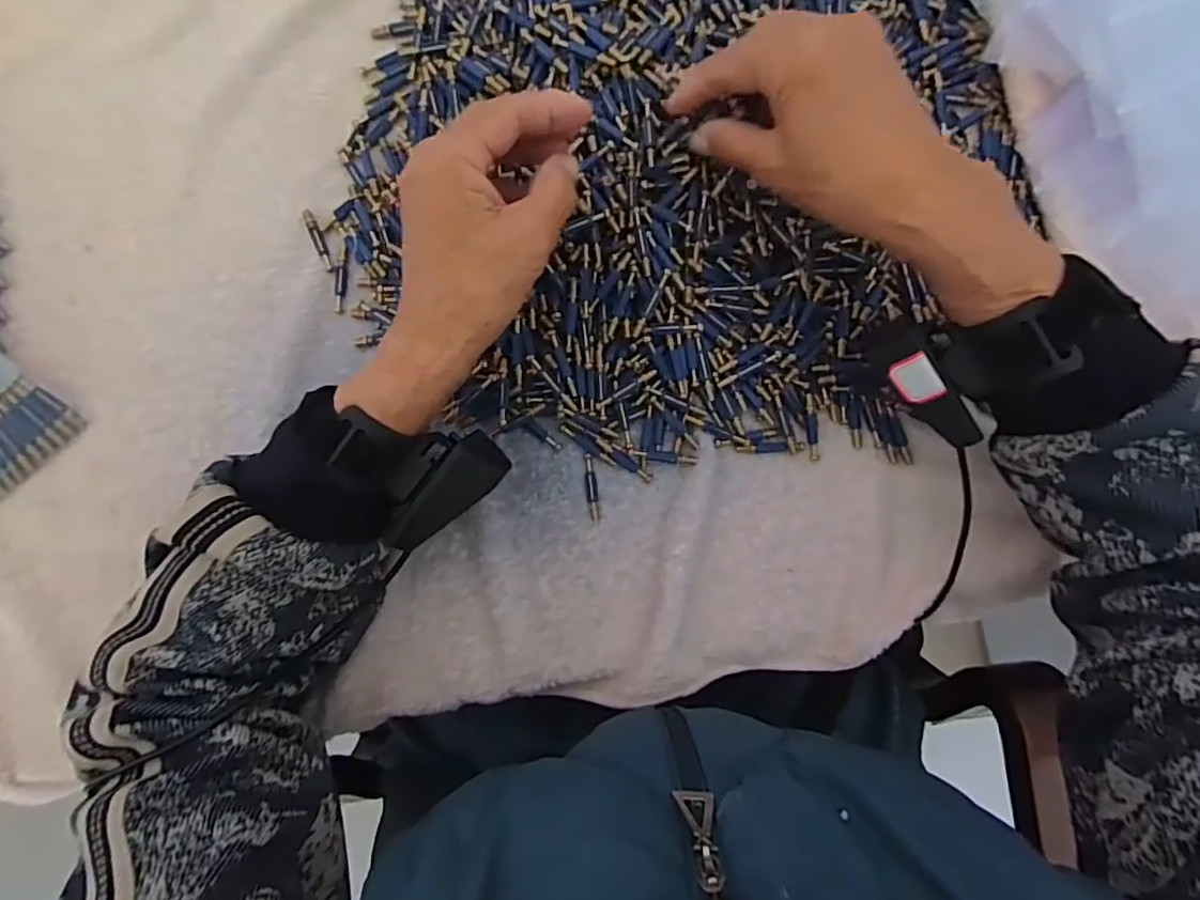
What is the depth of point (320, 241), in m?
0.357
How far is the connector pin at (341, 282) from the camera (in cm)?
35.9
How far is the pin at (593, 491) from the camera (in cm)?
35.9
